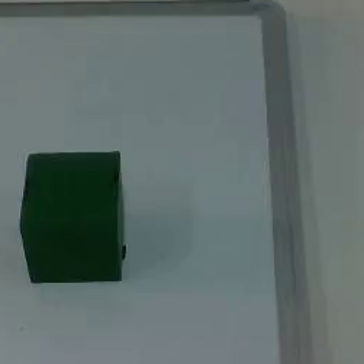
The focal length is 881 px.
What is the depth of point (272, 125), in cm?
54.8
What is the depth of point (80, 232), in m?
0.441
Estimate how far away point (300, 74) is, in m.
0.583
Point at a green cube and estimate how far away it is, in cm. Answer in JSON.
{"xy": [73, 215], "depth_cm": 44.0}
